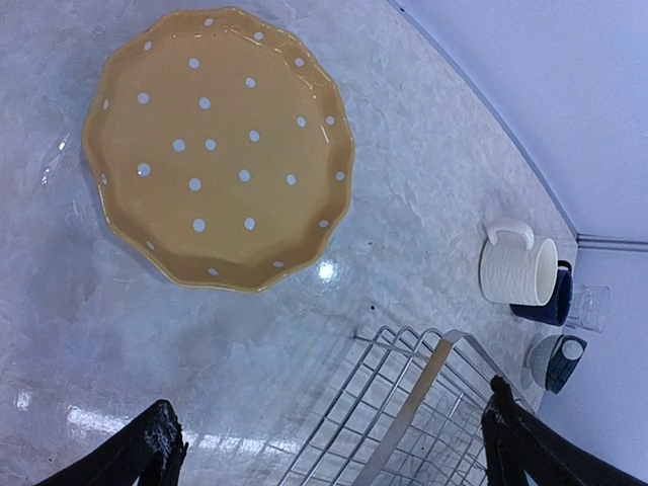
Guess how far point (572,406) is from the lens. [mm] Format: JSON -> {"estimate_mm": 673}
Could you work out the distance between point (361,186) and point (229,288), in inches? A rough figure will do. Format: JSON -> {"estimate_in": 7}
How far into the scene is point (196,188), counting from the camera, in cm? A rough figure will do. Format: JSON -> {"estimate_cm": 21}
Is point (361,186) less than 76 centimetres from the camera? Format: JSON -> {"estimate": true}
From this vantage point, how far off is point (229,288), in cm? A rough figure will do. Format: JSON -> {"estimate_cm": 21}
